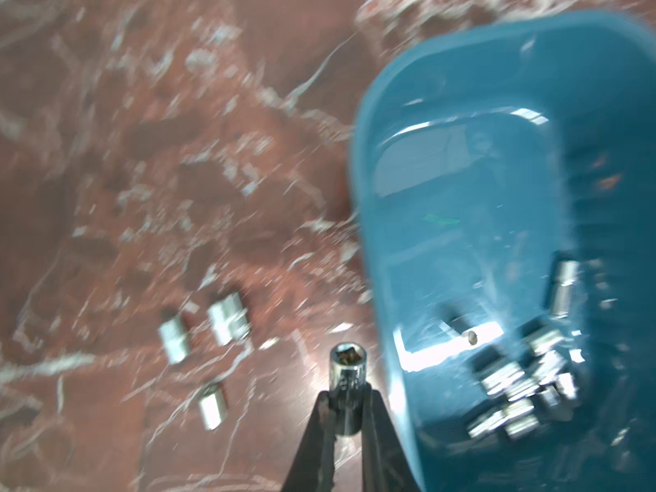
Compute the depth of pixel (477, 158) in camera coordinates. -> 181 mm.
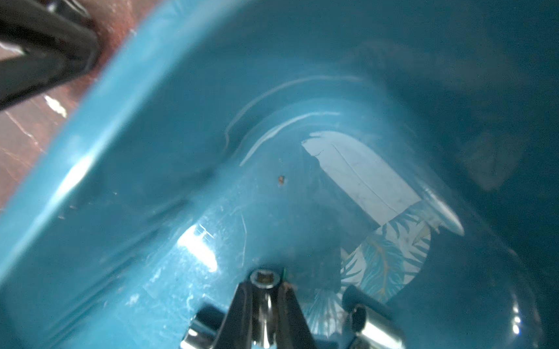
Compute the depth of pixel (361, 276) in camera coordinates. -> 98 mm.
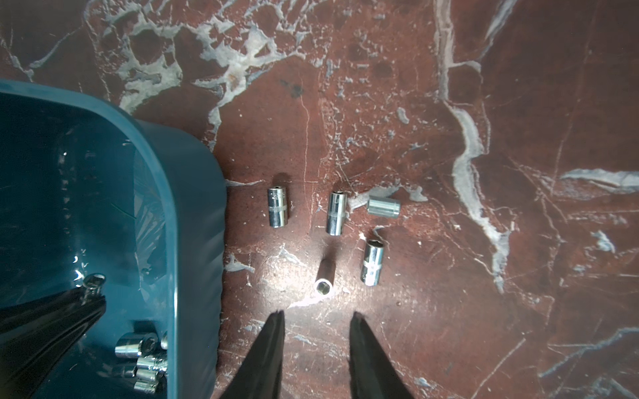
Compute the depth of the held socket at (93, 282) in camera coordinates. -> 163 mm.
